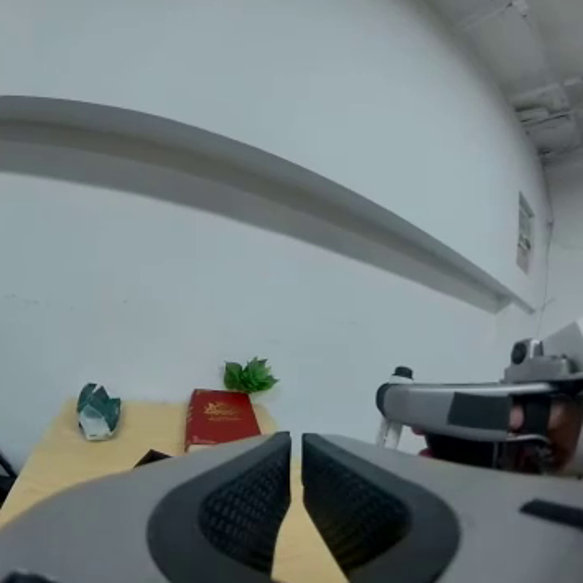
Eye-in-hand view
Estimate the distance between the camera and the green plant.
~794 mm.
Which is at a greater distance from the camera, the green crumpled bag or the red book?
The red book.
